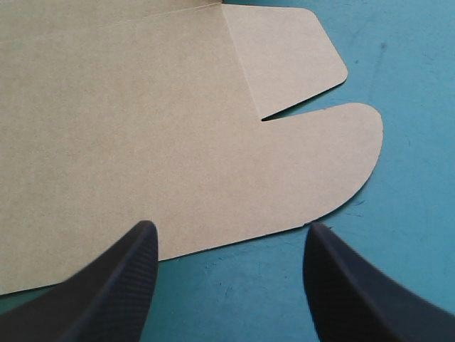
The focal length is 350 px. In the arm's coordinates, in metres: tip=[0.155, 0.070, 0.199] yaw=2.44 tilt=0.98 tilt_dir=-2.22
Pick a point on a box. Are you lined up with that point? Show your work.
Box: pixel (142, 128)
Going straight down, the gripper lands at: (240, 318)
Error right in the picture: about -0.085 m
Error up in the picture: about 0.153 m
Picture right, in the arm's axes = (cos(yaw), sin(yaw)) = (cos(2.44), sin(2.44)) = (-0.764, 0.645)
Picture up, in the arm's axes = (-sin(yaw), cos(yaw)) = (-0.645, -0.764)
Move = error right * picture right + error up * picture up = -0.085 * (-0.764, 0.645) + 0.153 * (-0.645, -0.764) = (-0.034, -0.172) m
Target = tip + move = (0.155, 0.070) + (-0.034, -0.172) = (0.121, -0.102) m
Distance to move = sqrt((-0.034)^2 + (-0.172)^2) = 0.175 m
Lined up (within 0.02 m)? 0.175 >= 0.02, so no
